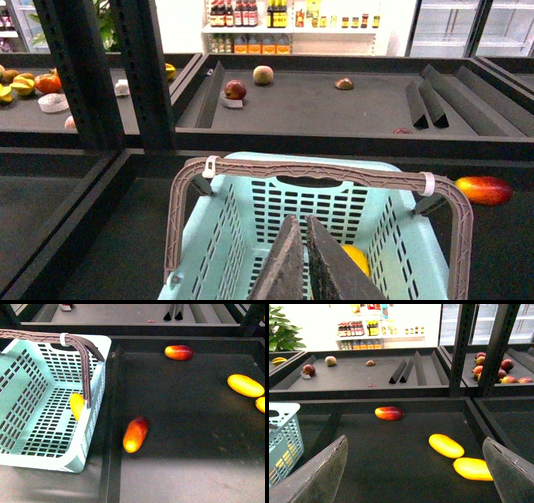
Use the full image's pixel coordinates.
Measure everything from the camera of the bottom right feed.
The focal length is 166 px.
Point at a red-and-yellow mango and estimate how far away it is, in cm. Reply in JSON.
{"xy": [388, 413], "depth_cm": 74.4}
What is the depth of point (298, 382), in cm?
110.0
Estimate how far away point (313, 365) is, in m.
1.372
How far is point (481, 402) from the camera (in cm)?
76.0
